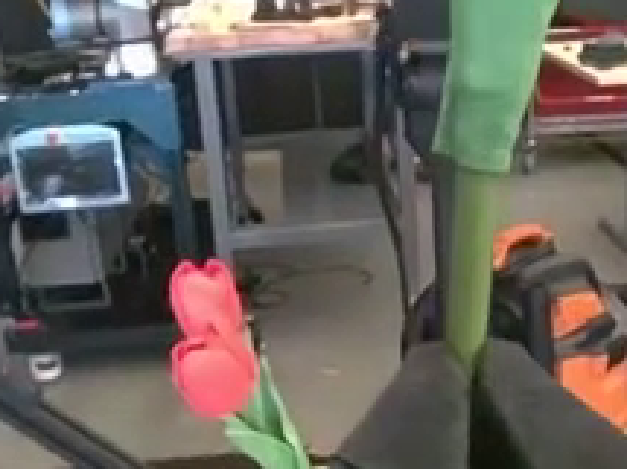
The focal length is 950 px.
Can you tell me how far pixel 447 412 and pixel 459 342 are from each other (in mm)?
18

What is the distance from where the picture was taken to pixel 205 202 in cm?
296.4

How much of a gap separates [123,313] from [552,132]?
7.367 feet

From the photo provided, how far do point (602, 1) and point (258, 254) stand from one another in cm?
330.0

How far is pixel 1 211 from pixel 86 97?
16.31 inches

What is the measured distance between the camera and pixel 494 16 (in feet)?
0.319

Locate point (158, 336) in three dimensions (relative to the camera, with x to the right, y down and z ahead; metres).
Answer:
(-0.451, 0.301, 2.844)

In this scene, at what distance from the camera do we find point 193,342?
0.455 m

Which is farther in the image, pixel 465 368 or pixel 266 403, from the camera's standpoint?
pixel 266 403

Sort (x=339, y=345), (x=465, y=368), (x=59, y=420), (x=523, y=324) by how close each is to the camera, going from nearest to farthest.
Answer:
(x=465, y=368)
(x=59, y=420)
(x=523, y=324)
(x=339, y=345)

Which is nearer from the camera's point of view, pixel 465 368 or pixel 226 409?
pixel 465 368

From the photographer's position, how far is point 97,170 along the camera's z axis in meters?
2.564

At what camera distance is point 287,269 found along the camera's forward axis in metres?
3.376

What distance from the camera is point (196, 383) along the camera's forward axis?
17.59 inches

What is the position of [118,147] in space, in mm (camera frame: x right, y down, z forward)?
(-513, -233, 2543)

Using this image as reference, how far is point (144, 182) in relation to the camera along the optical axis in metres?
2.758

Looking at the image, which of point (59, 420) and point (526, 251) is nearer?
point (59, 420)

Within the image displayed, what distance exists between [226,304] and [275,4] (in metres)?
2.579

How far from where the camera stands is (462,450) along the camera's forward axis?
7.8cm

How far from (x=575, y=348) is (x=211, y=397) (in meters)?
1.583

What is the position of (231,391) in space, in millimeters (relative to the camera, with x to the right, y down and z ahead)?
(-38, 75, 454)

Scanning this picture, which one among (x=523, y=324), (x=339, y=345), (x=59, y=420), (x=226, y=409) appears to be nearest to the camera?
(x=226, y=409)

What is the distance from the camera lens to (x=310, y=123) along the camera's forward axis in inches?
143.94
